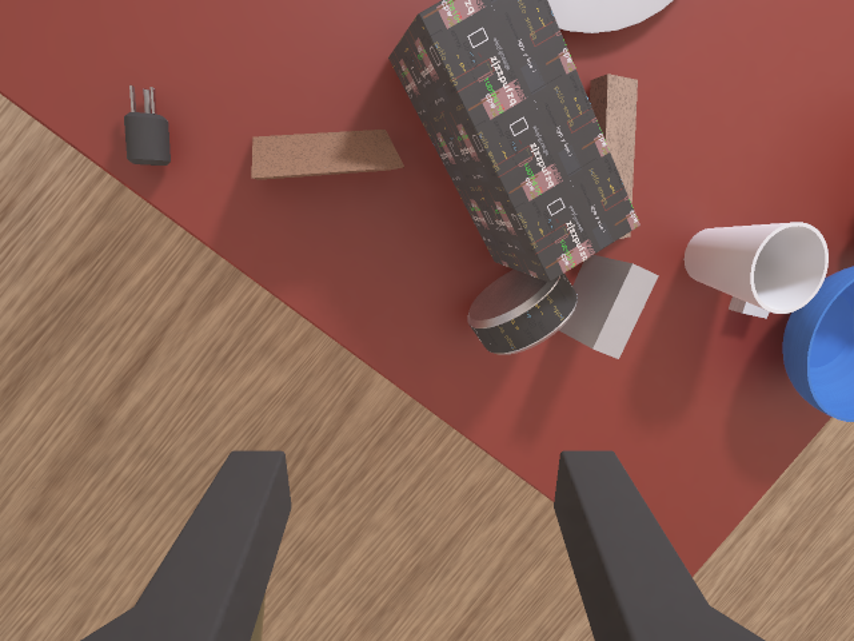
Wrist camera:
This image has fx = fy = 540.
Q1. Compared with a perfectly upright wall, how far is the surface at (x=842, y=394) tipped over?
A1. About 34 deg

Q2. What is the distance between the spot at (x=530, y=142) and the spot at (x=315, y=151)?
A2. About 151 mm

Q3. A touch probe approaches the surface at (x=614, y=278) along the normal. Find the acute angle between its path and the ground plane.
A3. About 0 deg

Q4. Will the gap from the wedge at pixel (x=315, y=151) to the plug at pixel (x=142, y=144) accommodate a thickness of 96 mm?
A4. No

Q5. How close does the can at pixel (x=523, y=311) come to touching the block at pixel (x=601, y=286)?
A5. About 24 mm

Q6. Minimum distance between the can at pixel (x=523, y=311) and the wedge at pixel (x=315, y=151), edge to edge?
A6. About 127 mm

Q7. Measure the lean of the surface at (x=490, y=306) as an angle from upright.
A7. About 0 deg

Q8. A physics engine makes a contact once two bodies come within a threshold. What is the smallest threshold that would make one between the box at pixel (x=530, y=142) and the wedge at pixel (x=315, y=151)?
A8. About 28 mm

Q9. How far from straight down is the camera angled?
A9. About 19 deg

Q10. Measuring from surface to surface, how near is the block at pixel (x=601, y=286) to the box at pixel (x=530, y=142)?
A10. About 40 mm

